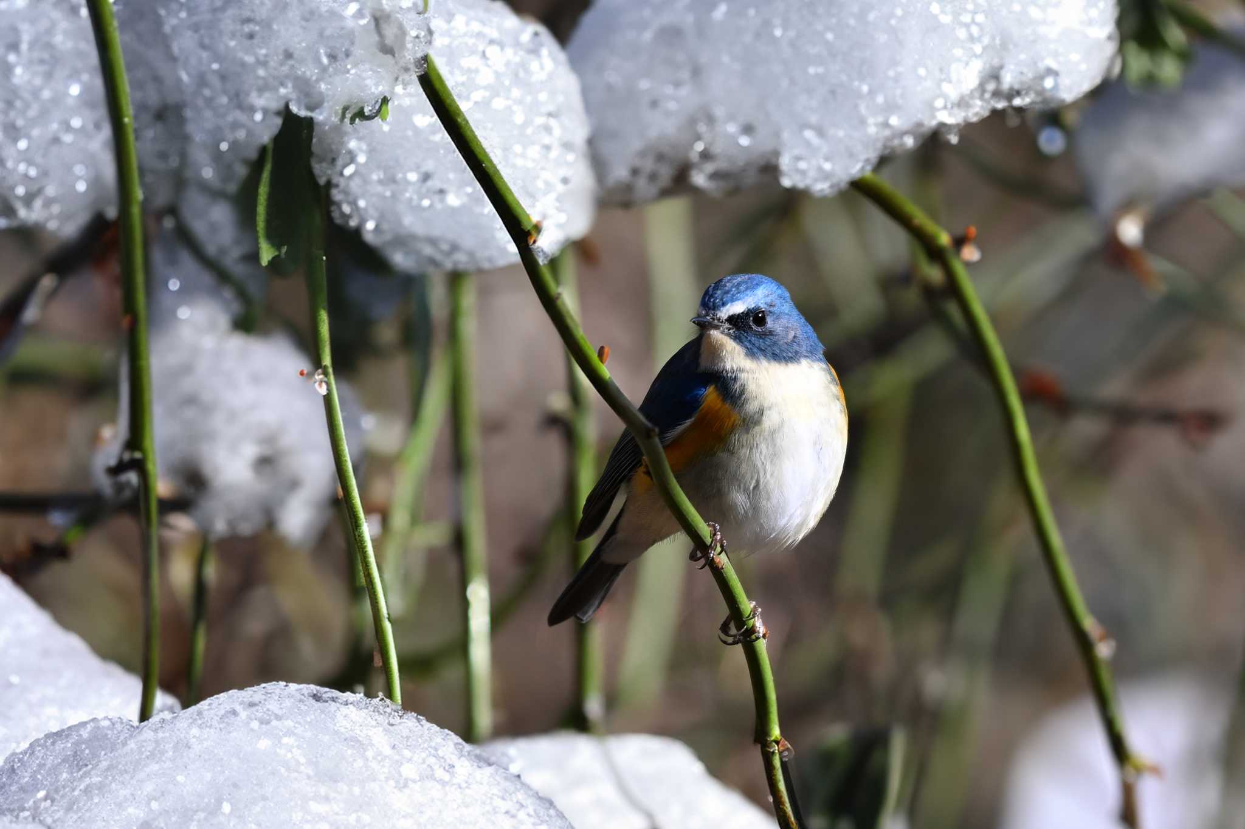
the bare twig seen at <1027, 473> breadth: 0.7 cm
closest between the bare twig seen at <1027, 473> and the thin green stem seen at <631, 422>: the thin green stem
